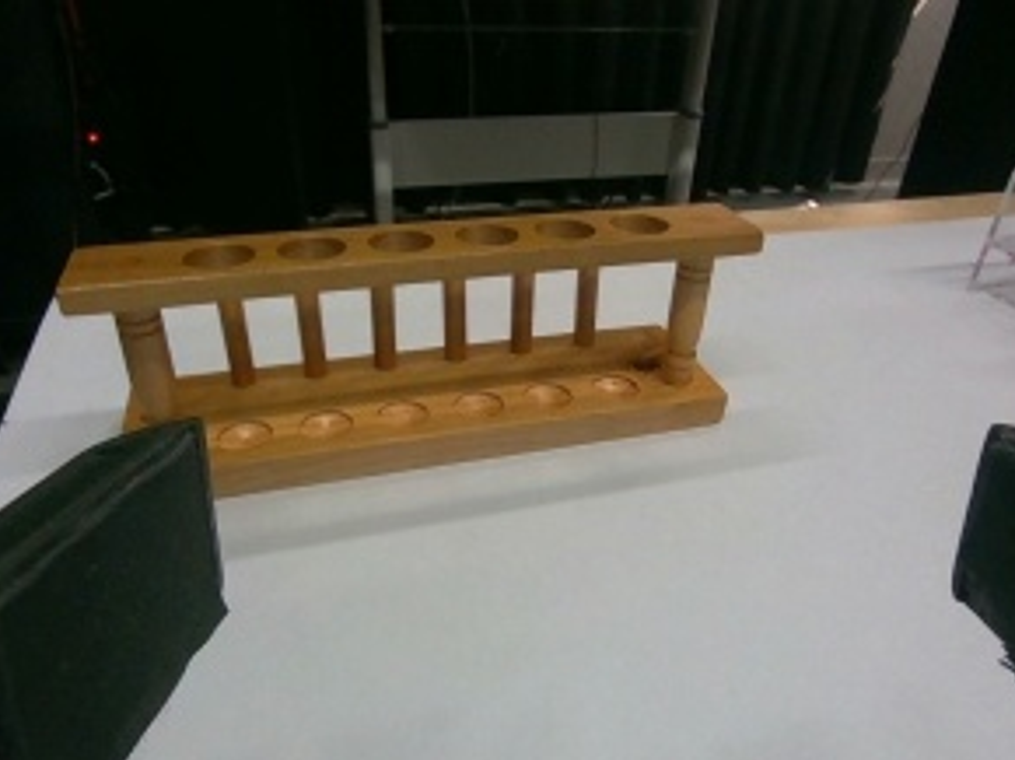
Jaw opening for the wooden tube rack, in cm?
8.9 centimetres
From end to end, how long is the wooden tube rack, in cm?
21.5 centimetres
